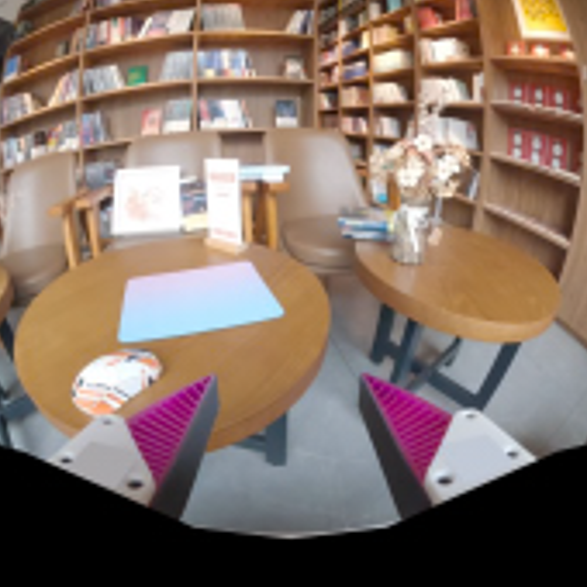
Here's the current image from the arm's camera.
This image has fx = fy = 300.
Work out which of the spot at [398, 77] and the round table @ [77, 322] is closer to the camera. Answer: The round table @ [77, 322] sits closer.
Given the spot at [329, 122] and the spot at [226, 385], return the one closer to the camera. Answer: Closer: the spot at [226, 385]
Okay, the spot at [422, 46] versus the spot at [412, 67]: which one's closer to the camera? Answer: That's the spot at [422, 46].
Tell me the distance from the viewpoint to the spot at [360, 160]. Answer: That's 3.70 m.
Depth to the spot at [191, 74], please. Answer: Roughly 1.53 m from the viewpoint.
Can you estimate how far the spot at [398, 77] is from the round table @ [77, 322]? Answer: Best guess: 3.22 m.
